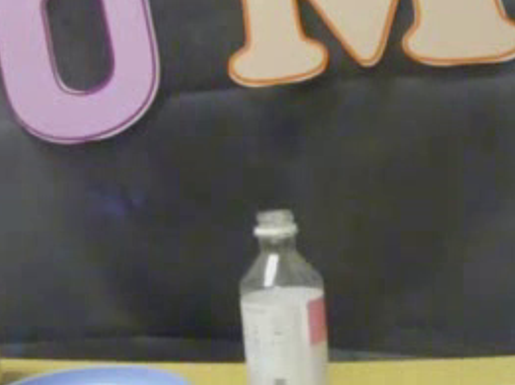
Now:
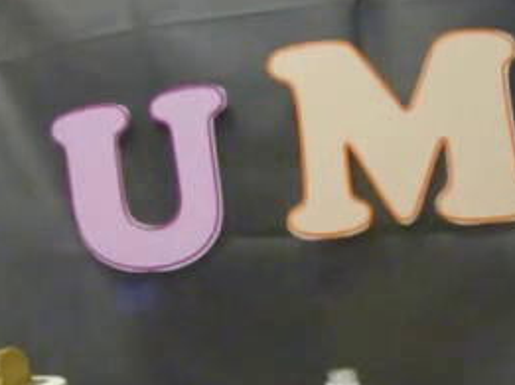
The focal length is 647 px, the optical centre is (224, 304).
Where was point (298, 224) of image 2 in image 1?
[242, 70]
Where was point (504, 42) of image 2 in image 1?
out of view
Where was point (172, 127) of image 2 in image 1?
out of view
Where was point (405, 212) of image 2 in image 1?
[366, 52]
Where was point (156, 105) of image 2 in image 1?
out of view
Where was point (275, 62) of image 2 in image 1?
out of view
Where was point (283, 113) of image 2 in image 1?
out of view
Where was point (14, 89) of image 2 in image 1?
out of view
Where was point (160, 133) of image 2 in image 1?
out of view
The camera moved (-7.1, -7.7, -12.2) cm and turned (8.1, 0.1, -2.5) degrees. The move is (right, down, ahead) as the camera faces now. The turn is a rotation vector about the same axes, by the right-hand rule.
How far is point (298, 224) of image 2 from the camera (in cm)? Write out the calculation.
Match in image 1: (242, 70)
Lens distortion: too large to triangulate
Depth by eye ≈ 89.1 cm
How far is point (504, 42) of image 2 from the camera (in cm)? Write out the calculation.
Match in image 1: out of view, so can't triangulate
Depth by eye ≈ 78.0 cm
